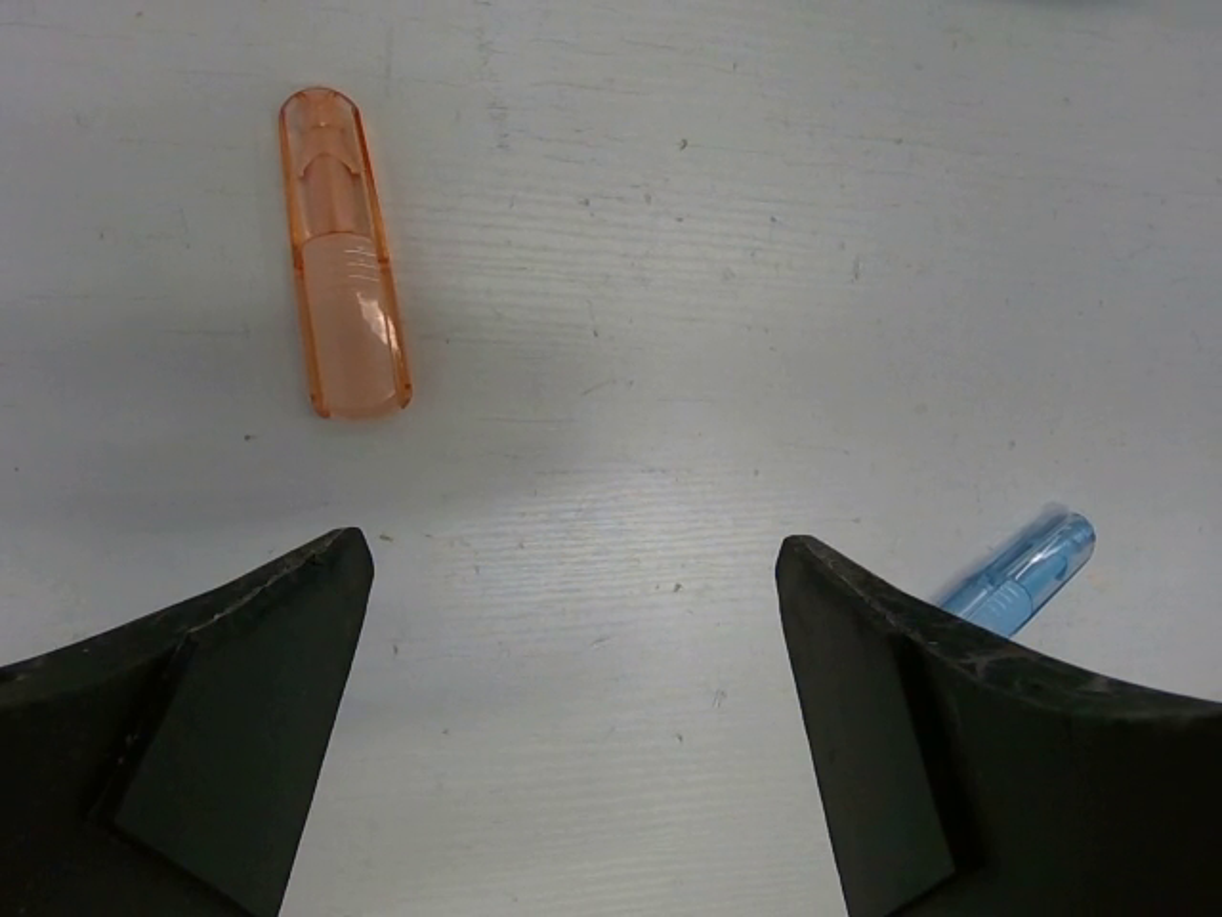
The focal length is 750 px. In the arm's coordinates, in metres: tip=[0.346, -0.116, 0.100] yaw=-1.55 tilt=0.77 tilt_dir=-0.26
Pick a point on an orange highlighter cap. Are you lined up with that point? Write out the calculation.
Orange highlighter cap: pixel (340, 256)
Going straight down, the gripper lands at: (511, 482)
Offset right in the picture ≈ -0.046 m
Offset up in the picture ≈ 0.063 m
Picture right, in the arm's axes = (cos(yaw), sin(yaw)) = (cos(-1.55), sin(-1.55)) = (0.021, -1.000)
Picture up, in the arm's axes = (-sin(yaw), cos(yaw)) = (1.000, 0.021)
Move = offset right × picture right + offset up × picture up = -0.046 × (0.021, -1.000) + 0.063 × (1.000, 0.021) = (0.062, 0.047) m
New position = tip + move = (0.346, -0.116) + (0.062, 0.047) = (0.408, -0.069) m
Length of the move = √(0.062² + 0.047²) = 0.078 m
Lined up (within 0.02 m)? 0.078 ≥ 0.02, so no
